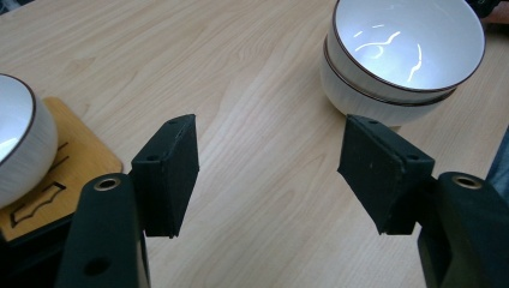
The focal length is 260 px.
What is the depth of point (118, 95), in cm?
28.8
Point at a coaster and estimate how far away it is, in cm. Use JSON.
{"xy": [85, 160], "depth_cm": 24.2}
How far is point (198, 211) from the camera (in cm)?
22.0
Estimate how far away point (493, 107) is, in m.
0.28
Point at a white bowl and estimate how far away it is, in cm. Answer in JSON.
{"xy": [29, 138], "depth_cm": 18.1}
